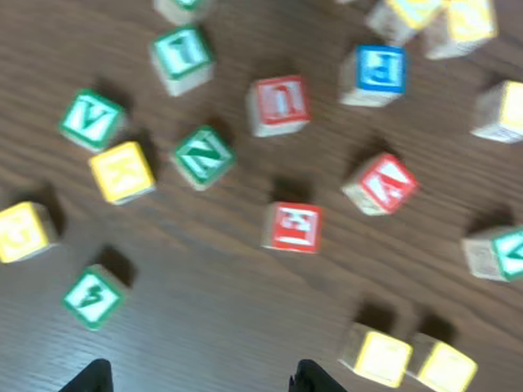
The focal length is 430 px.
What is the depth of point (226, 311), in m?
0.300
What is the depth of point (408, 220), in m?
0.307
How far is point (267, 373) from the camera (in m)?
0.301
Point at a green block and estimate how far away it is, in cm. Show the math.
Position in the image: (203, 156)
Edge pixels: (186, 138), (219, 177)
Apparent size = √((219 - 186)² + (177 - 138)²) = 51 px
True size ≈ 3.2 cm
Depth = focal length · true size / apparent size = 430 · 3.2 / 51 = 27.0 cm
